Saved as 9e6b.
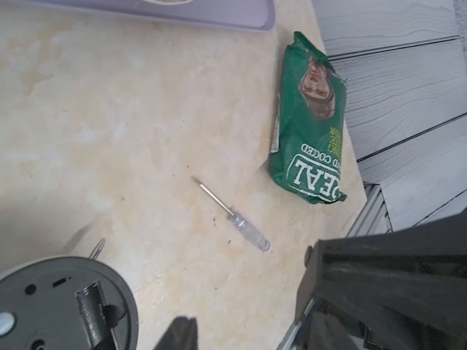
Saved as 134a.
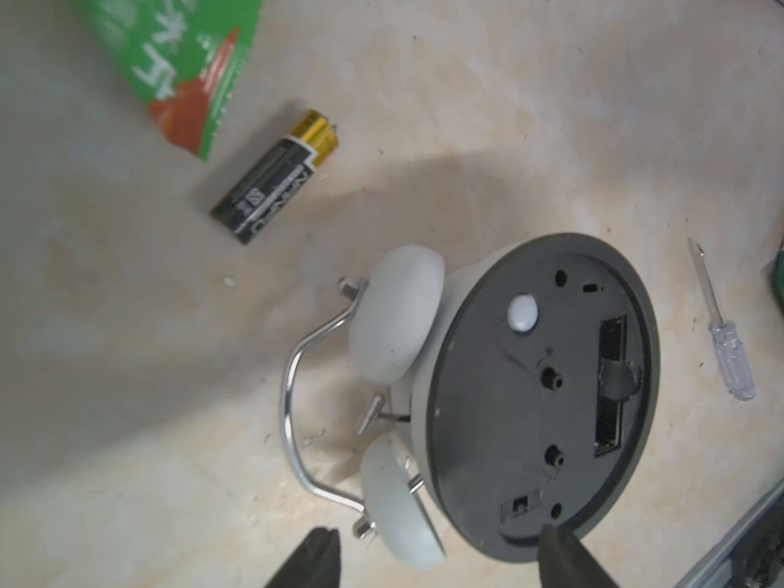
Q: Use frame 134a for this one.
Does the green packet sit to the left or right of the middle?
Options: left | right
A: left
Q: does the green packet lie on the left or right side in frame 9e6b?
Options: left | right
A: right
